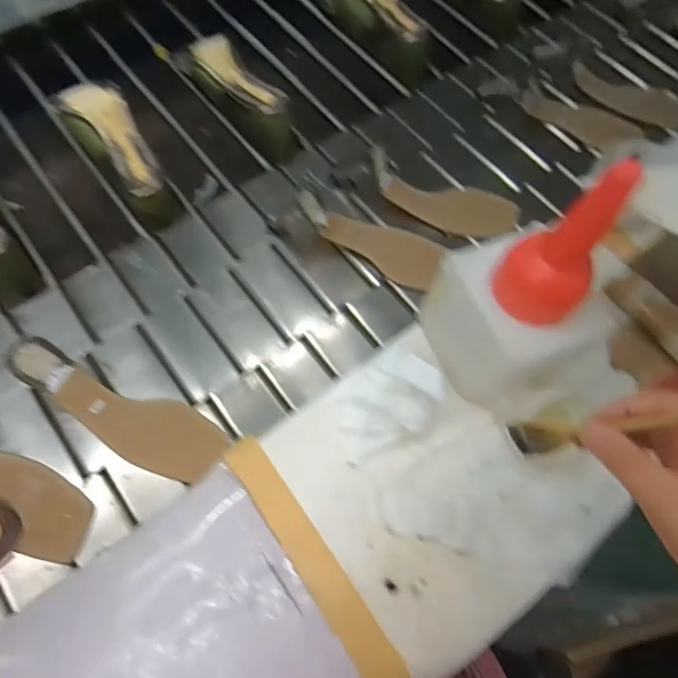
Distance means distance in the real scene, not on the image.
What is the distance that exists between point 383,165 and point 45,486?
1.743 feet

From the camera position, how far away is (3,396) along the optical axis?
0.52 m

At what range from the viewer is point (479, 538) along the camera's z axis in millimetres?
443

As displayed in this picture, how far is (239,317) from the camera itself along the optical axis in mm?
588

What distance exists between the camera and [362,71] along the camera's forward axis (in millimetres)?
808

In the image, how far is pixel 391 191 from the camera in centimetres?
66.3

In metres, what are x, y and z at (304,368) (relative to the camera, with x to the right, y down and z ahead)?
(-0.039, 0.034, 0.559)

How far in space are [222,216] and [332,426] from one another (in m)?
0.33

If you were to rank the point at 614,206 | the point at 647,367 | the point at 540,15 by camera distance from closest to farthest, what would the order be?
1. the point at 614,206
2. the point at 647,367
3. the point at 540,15

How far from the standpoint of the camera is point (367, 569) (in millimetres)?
421

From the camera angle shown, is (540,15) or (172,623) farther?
(540,15)

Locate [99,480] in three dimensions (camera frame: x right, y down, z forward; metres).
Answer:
(-0.243, 0.143, 0.486)

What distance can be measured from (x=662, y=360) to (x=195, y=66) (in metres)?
0.68

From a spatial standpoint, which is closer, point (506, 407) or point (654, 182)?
point (654, 182)

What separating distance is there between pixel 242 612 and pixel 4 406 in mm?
337

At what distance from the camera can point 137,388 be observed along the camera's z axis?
531mm

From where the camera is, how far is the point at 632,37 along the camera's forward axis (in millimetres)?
879

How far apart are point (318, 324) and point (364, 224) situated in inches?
8.22

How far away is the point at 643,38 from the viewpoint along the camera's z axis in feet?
2.87

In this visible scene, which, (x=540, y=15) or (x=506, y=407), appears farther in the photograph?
(x=540, y=15)

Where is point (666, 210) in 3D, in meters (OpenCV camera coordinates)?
(0.208, -0.081, 0.339)

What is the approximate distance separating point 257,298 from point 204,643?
363 mm

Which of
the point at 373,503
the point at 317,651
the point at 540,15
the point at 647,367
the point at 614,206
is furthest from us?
the point at 540,15
